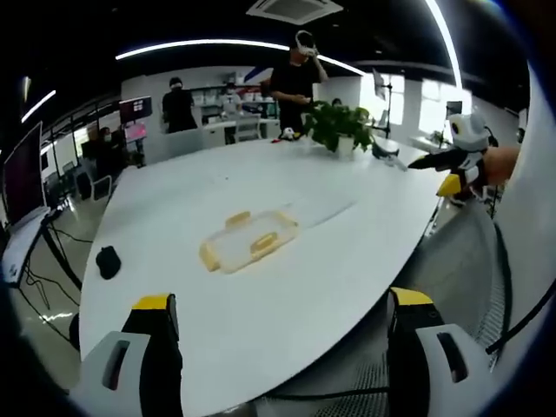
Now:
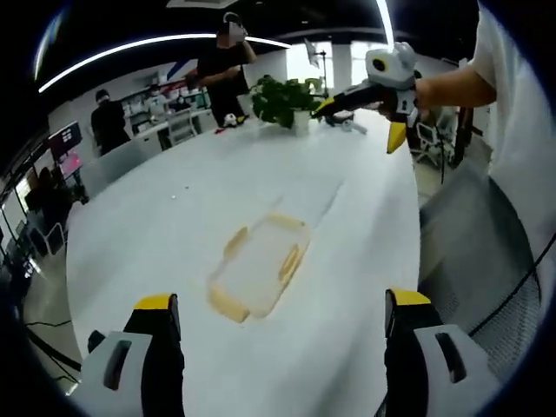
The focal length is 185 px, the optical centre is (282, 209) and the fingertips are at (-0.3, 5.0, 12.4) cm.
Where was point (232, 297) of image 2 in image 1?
[214, 254]
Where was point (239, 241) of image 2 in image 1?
[240, 221]
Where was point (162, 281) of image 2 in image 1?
[172, 233]
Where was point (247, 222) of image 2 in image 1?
[252, 210]
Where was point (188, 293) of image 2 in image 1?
[187, 244]
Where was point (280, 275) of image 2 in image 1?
[251, 249]
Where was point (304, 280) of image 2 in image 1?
[271, 261]
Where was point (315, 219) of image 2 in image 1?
[308, 225]
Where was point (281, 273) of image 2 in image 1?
[252, 247]
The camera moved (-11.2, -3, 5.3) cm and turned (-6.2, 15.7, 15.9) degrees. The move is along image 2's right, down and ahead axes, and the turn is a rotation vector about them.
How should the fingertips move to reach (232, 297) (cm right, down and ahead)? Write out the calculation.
Match in image 1: (214, 254)
Lens distortion: significant, but it mostly cancels in the depth
Without the rotation = (214, 254) rotated by (6.2, -15.7, -15.9) degrees = (167, 264)
Parallax in x = 167 - 232 = -65 px
Pixels from centre = 167 - 282 = -115 px
Depth = (focal length * move right - pixels from centre * move ahead) / parallax = (185 * (-11.2) - (-115) * 5.3) / (-65) = (-2072 - (-609.5)) / (-65) = -1462.5 / (-65) = 22.5 cm
Right of the camera: about -6.8 cm
Down from the camera: about 12.0 cm
From the fingertips = (right, down, depth) - fingertips = (-6.8, 12.0, 22.5) - (-0.3, 5.0, 12.4) = (-6.5, 7.0, 10.1) cm
Is that point where the fingertips would close? no
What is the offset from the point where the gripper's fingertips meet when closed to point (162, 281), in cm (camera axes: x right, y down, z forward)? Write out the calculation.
Match in image 1: (172, 233)
Lens distortion: too large to triangulate
Depth: about 24.9 cm
Right of the camera: about -20.4 cm
Down from the camera: about 12.2 cm
From the fingertips = (right, down, depth) - fingertips = (-20.4, 12.2, 24.9) - (-0.3, 5.0, 12.4) = (-20.1, 7.2, 12.5) cm
Is that point where the fingertips would close? no
